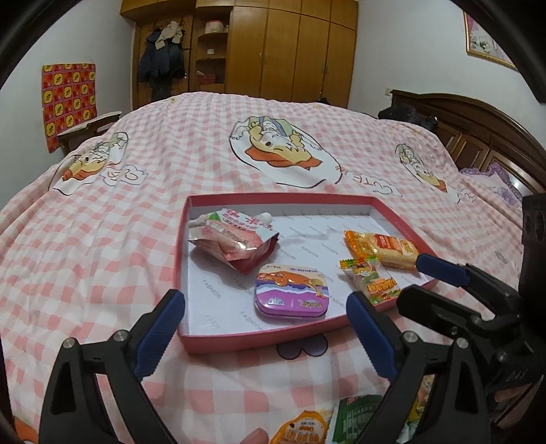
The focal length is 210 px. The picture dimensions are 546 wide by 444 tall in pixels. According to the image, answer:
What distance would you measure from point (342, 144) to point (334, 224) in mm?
403

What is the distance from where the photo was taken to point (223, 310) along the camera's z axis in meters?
0.156

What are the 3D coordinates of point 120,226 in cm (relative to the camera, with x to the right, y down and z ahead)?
(-17.9, -0.8, 21.8)

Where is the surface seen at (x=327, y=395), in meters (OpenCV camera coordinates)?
(0.045, 0.113, 0.108)

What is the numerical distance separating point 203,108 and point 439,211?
0.713 metres

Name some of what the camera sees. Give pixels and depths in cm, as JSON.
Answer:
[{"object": "purple tin", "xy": [292, 295], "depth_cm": 15.6}, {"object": "gummy packet", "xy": [371, 281], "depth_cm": 16.9}, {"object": "shallow box", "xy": [259, 336], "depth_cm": 11.6}, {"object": "pink checked bedspread", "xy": [102, 246], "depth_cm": 18.3}, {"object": "orange cracker pack", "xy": [382, 247], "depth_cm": 21.3}, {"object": "pink spouted pouch", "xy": [235, 239], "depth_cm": 17.5}]

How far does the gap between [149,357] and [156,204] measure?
0.245m

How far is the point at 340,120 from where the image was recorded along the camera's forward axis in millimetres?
618

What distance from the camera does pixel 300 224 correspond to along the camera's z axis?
0.266 meters

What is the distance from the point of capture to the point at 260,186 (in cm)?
32.9

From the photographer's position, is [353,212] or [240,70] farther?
[240,70]

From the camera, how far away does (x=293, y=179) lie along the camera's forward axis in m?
0.380

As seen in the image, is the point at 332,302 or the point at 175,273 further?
the point at 332,302

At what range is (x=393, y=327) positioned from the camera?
7.2 cm

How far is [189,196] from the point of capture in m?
0.233

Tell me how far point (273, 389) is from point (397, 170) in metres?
0.644

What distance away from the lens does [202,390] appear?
0.100 m

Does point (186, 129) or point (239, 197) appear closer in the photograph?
point (239, 197)
